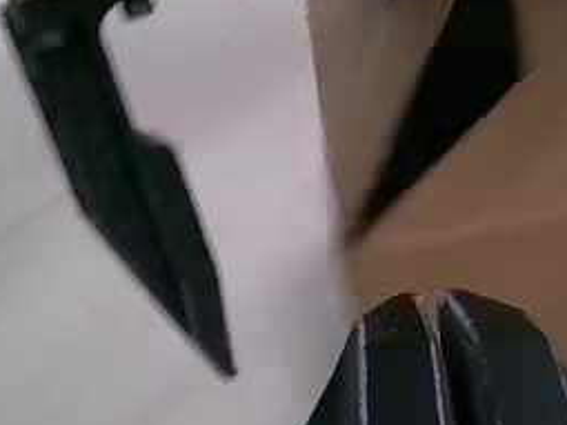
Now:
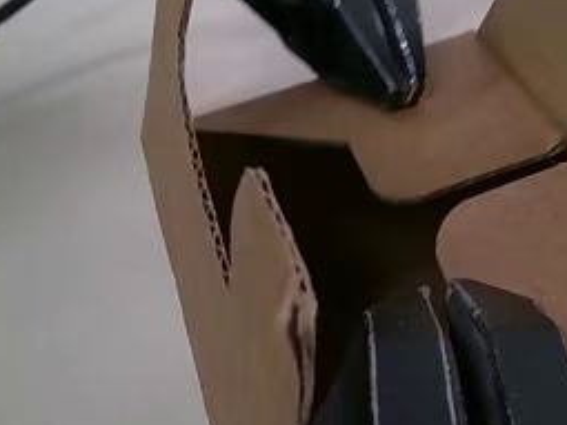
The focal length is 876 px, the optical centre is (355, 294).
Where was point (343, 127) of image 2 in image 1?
moved
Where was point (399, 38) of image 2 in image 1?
moved
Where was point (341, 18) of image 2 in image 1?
moved
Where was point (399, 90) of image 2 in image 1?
moved
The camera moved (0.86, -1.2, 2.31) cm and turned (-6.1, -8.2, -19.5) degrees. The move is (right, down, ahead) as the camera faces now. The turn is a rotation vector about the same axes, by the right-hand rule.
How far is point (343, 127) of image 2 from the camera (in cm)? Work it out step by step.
In image 1: it moved, so can't triangulate
Depth ≈ 14.8 cm
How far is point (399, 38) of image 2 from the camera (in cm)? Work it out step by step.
In image 1: it moved, so can't triangulate
Depth ≈ 13.7 cm
